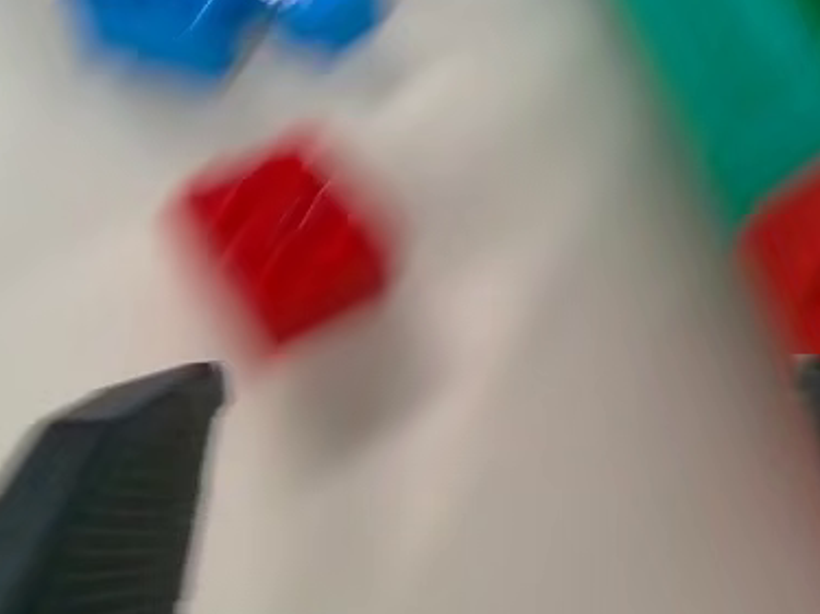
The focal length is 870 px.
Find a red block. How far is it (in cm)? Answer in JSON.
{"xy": [276, 221], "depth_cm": 15.4}
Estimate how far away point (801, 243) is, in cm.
13.8
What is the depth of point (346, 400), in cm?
16.7
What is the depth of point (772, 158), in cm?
14.6
